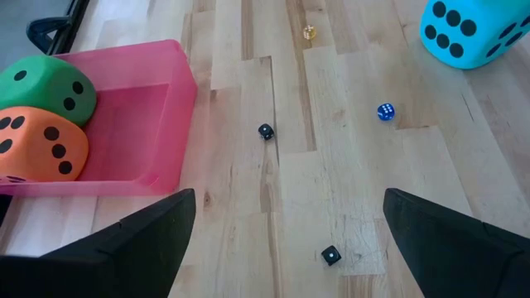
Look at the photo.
Prompt: Turn the image a quarter turn counterclockwise. Which of the orange-red die @ [43, 141] or the bright green die @ [43, 84] would then be further left? Answer in JSON.
Response: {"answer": "the bright green die"}

Prompt: Ranked by vertical place in the image, with rank 1 nearest the top edge, which of the bright green die @ [43, 84] or the orange-red die @ [43, 141] has the lower-numbered rank? Answer in JSON.
Response: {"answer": "the bright green die"}

